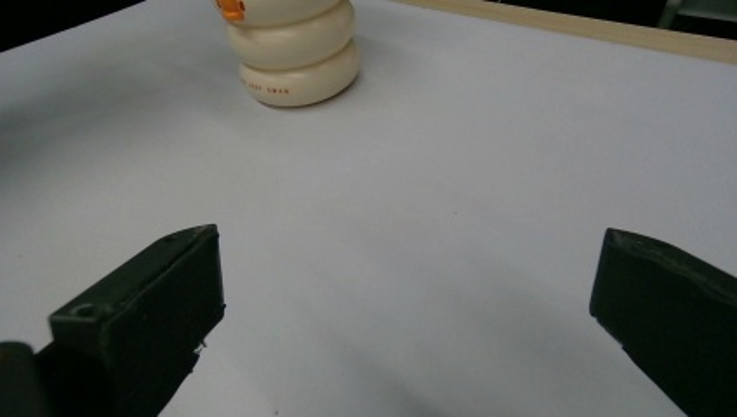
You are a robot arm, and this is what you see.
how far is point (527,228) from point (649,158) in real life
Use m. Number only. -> 0.098
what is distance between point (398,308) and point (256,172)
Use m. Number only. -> 0.141
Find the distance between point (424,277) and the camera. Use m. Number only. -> 0.191
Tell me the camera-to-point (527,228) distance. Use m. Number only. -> 0.203
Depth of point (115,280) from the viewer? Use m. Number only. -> 0.065
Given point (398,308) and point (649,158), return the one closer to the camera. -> point (398,308)
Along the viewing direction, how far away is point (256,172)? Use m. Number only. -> 0.260
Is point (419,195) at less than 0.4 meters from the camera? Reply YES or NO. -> YES
